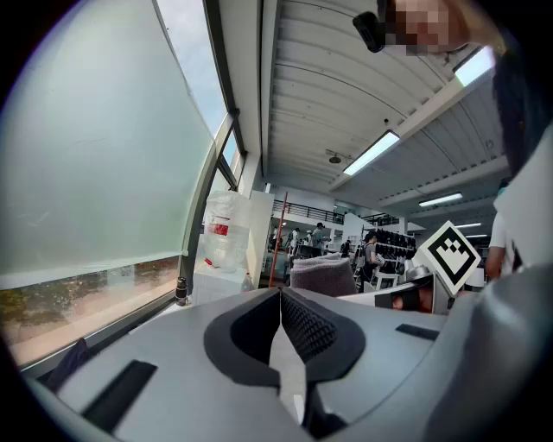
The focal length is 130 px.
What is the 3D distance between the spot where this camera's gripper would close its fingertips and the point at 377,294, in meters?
0.107

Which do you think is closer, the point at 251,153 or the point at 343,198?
the point at 251,153

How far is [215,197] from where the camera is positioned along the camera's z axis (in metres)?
0.721

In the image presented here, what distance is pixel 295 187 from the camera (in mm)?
3409

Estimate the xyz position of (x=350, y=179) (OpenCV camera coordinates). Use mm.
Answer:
(1744, -1071, 2847)

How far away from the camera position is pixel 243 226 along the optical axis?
0.746 meters

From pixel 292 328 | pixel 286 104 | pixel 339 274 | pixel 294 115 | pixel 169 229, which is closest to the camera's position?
pixel 292 328

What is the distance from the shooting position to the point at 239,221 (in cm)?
72.4

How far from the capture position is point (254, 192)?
2166mm

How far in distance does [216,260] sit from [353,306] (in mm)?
761

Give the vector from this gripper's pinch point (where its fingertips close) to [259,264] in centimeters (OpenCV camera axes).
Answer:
(-31.5, 62.8, 196.6)

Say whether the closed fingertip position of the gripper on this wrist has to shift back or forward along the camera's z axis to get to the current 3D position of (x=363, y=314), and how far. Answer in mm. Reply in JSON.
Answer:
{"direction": "back", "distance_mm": 52}

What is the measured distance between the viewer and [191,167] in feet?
3.278

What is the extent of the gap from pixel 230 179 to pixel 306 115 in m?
1.459

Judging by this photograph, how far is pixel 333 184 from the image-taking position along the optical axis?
3191 mm

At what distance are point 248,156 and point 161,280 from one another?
88.78 inches

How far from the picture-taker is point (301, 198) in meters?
3.852

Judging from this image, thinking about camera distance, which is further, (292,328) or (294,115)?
(294,115)

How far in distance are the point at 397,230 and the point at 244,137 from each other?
5065mm

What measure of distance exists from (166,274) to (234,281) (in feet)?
2.741

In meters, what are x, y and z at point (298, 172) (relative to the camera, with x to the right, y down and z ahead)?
(0.512, -1.298, 3.169)

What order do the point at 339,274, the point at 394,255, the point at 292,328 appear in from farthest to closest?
the point at 394,255
the point at 339,274
the point at 292,328

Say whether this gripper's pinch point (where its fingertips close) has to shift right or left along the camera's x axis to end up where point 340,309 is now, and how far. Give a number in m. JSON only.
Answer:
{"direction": "right", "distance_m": 0.030}

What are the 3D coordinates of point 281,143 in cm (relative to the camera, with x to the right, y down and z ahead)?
(5.5, -151.3, 225.6)

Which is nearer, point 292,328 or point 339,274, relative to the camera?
point 292,328

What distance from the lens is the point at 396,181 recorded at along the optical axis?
236.8cm

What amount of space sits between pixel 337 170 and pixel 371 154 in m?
1.183
